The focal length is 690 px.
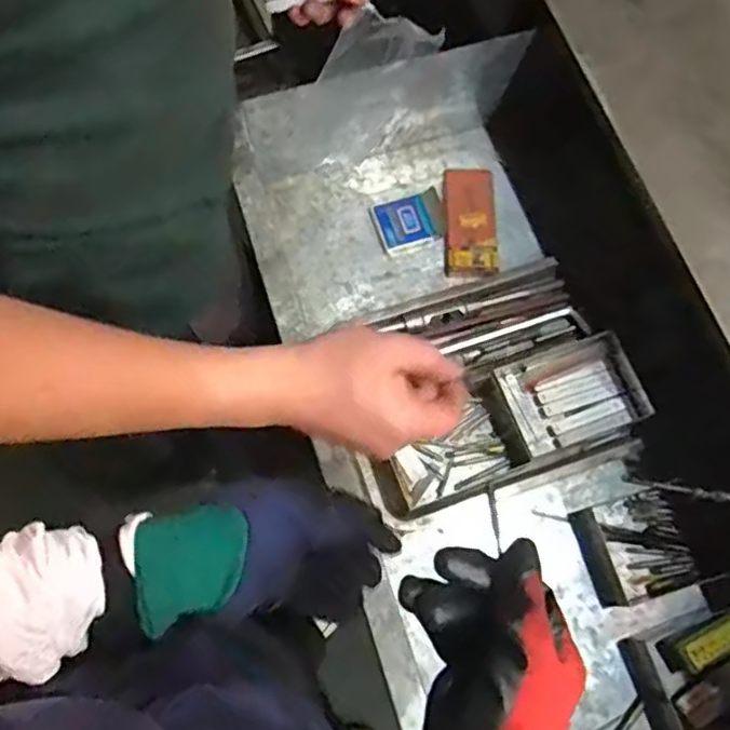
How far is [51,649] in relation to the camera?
0.363 metres

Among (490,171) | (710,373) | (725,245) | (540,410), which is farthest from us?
(490,171)

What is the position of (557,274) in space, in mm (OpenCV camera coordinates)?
(242, -113, 859)

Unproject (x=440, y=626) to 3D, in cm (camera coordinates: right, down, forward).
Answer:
(3.8, 13.3, 34.7)

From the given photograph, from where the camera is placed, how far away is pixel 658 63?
0.737 meters

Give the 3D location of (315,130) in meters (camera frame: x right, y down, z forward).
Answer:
(-0.059, -0.283, 0.827)

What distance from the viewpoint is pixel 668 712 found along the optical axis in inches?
27.06

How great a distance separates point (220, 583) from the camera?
1.341ft

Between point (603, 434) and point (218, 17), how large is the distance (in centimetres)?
57.9

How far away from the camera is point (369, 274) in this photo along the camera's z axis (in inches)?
33.67

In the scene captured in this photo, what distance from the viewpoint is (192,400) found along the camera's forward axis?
0.380 m

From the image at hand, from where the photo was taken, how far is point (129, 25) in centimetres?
39.3

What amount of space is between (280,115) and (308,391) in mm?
497

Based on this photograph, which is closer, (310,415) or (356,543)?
(310,415)

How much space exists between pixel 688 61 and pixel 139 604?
29.54 inches

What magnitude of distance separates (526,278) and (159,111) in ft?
1.694

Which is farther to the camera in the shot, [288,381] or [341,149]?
[341,149]

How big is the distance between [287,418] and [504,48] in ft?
1.980

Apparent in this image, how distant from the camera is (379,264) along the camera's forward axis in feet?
2.825

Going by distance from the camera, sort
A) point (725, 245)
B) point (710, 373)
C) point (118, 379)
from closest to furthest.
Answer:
point (118, 379) < point (725, 245) < point (710, 373)

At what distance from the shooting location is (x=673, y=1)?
0.756 meters

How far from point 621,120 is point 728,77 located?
132 mm

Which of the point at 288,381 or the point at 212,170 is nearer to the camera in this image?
the point at 288,381
